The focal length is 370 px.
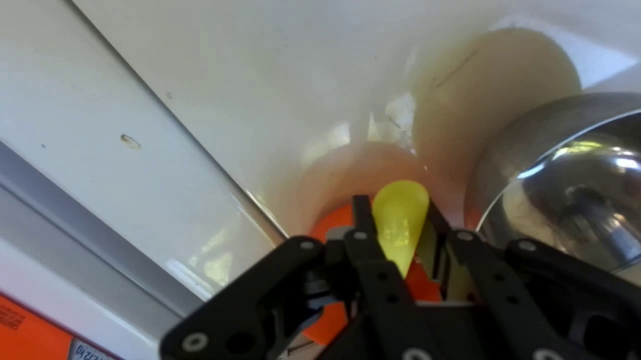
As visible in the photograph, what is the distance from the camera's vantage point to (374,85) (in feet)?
0.638

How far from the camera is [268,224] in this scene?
0.252m

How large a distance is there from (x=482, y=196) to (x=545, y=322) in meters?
0.110

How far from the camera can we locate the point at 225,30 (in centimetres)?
17.5

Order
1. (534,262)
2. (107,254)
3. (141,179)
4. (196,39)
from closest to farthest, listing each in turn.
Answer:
(534,262) < (196,39) < (141,179) < (107,254)

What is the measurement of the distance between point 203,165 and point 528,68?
7.42 inches

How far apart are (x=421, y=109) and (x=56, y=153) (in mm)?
205

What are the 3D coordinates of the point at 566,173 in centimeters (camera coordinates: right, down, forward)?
(13.8, -0.4, 20.9)

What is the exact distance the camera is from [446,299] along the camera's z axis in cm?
12.5

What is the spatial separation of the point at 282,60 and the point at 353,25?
0.038 metres

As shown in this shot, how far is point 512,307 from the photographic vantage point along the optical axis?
0.280 ft

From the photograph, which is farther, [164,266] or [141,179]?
[164,266]

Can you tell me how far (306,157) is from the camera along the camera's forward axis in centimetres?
21.9

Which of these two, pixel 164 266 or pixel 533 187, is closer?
pixel 533 187

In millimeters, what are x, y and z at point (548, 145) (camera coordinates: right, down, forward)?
(94, -15, 154)

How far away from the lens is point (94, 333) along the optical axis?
0.981 ft

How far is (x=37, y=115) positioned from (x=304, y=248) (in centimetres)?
17.2

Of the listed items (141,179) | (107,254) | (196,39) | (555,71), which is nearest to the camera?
(196,39)

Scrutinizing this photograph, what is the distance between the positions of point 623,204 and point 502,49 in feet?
0.359

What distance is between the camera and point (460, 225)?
0.857ft

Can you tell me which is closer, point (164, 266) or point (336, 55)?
point (336, 55)

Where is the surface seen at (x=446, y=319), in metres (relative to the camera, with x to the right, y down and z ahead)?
(0.030, 0.034, 0.090)

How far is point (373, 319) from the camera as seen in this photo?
0.080 meters
